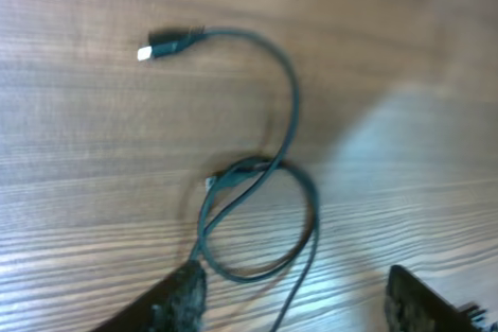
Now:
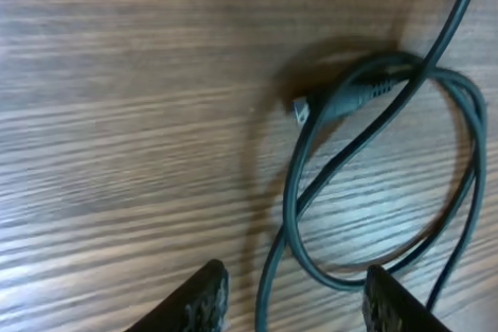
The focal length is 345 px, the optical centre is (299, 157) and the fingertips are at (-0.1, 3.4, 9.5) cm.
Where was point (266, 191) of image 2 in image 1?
[191, 221]
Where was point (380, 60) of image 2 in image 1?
[251, 161]
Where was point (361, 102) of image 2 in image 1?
[241, 180]
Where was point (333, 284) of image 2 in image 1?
[232, 278]
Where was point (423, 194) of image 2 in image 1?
[284, 231]
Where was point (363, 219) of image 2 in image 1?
[247, 242]
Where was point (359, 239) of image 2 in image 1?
[246, 254]
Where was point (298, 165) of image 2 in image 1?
[205, 209]
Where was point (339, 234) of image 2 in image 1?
[232, 250]
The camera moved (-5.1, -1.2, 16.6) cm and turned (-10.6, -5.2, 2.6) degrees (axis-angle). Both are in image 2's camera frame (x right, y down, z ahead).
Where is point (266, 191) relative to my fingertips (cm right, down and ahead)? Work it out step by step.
In image 1: (191, 221)
Lens distortion: small
With the camera's turn undone = (191, 221) rotated by (10.6, 5.2, -2.6) degrees = (228, 160)
Shift in x = 228 - 266 = -38 px
Pixels from centre = 228 - 299 = -71 px
Depth = (focal length · move right - pixels from centre · move ahead) / shift = (345 · (-5.1) - (-71) · 16.6) / (-38) = (-1759.5 - (-1178.6)) / (-38) = -580.9 / (-38) = 15.3 cm
Right of the camera = (x - centre x) · depth / focal length = (266 - 299) · 15.3 / 345 = -1.5 cm
Down from the camera = (y - centre y) · depth / focal length = (191 - 157) · 15.3 / 345 = 1.5 cm
Offset = (right, down, depth) - fingertips = (-1.5, 1.5, 15.3) - (-0.1, 3.4, 9.5) = (-1.4, -1.9, 5.8) cm
Between the fingers? no
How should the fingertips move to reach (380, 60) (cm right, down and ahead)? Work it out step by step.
In image 1: (251, 161)
Lens distortion: small
With the camera's turn undone = (251, 161) rotated by (10.6, 5.2, -2.6) degrees = (281, 98)
Shift in x = 281 - 380 = -99 px
Pixels from centre = 281 - 299 = -18 px
Depth = (focal length · move right - pixels from centre · move ahead) / shift = (345 · (-5.1) - (-18) · 16.6) / (-99) = (-1759.5 - (-298.8)) / (-99) = -1460.7 / (-99) = 14.8 cm
Right of the camera = (x - centre x) · depth / focal length = (380 - 299) · 14.8 / 345 = 3.5 cm
Down from the camera = (y - centre y) · depth / focal length = (60 - 157) · 14.8 / 345 = -4.2 cm
Offset = (right, down, depth) - fingertips = (3.5, -4.2, 14.8) - (-0.1, 3.4, 9.5) = (3.6, -7.6, 5.3) cm
Between the fingers? no
